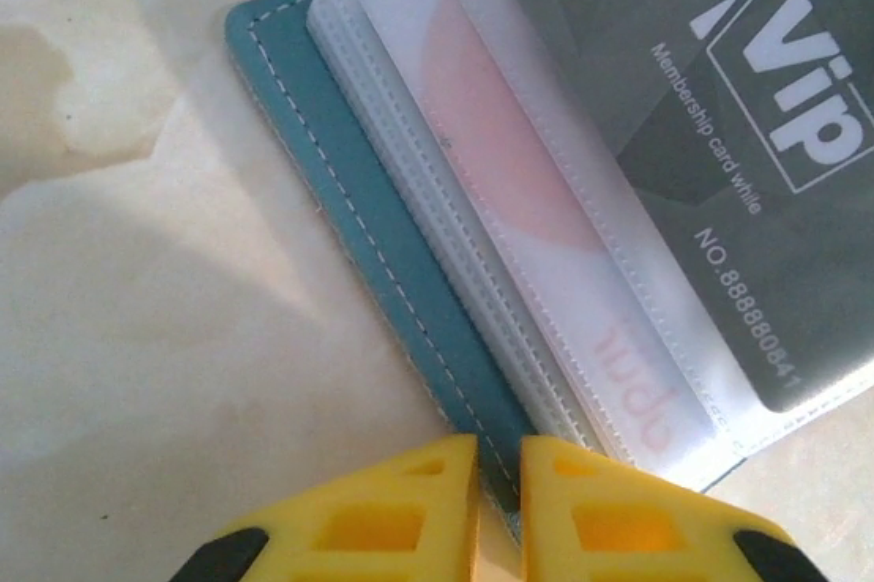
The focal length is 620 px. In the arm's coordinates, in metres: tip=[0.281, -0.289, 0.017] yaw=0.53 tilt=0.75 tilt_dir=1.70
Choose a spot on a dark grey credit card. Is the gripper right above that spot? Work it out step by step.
Dark grey credit card: pixel (728, 7)
Where the gripper would land: (499, 466)
Error right in the image ~ 0.025 m
Error up in the image ~ 0.066 m
Image right, in the arm's axes = (cos(yaw), sin(yaw)) = (cos(0.53), sin(0.53)) = (0.863, 0.506)
Image up, in the arm's axes = (-sin(yaw), cos(yaw)) = (-0.506, 0.863)
Move = error right * image right + error up * image up = 0.025 * (0.863, 0.506) + 0.066 * (-0.506, 0.863) = (-0.012, 0.070) m
Goal = tip + move = (0.281, -0.289) + (-0.012, 0.070) = (0.269, -0.219) m
Distance to move = sqrt((-0.012)**2 + 0.070**2) = 0.071 m
Lined up (within 0.02 m)? 0.071 >= 0.02, so no
